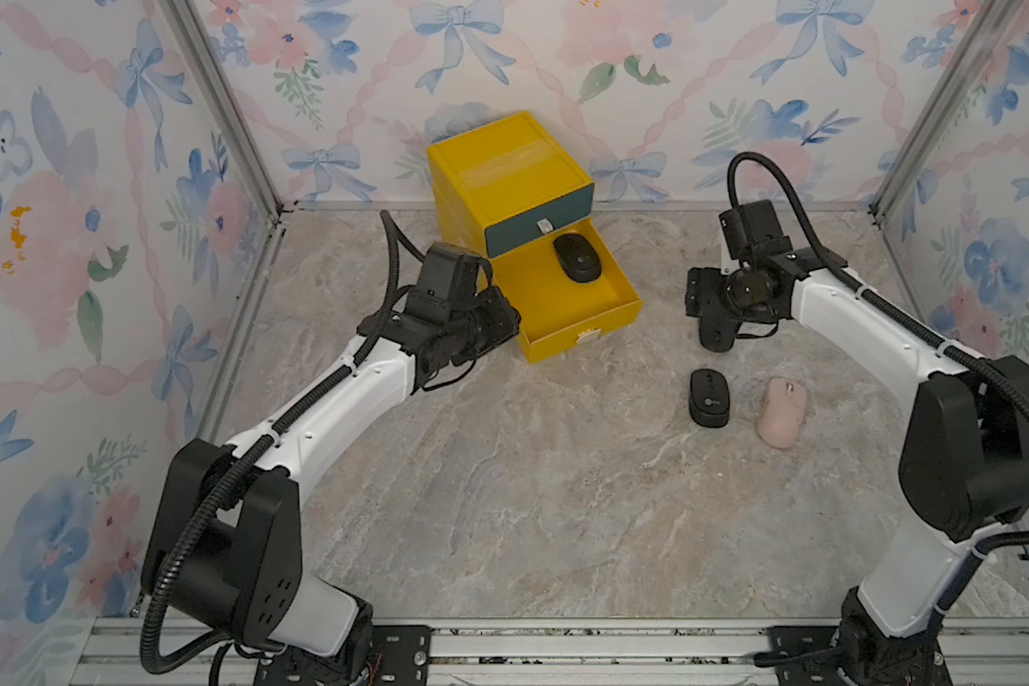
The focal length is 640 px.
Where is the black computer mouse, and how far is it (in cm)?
(710, 389), 96.7 cm
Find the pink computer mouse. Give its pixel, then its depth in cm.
(781, 413), 94.2 cm
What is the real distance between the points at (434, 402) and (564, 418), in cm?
19.9
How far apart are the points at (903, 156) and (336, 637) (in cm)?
116.4
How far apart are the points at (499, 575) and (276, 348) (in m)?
0.508
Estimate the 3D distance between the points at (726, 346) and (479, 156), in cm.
49.8
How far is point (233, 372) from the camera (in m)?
1.034
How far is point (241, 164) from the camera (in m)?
1.138
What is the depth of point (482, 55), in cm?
103.1
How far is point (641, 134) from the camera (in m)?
1.157
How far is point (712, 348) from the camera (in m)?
1.031
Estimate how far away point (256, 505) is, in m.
0.431
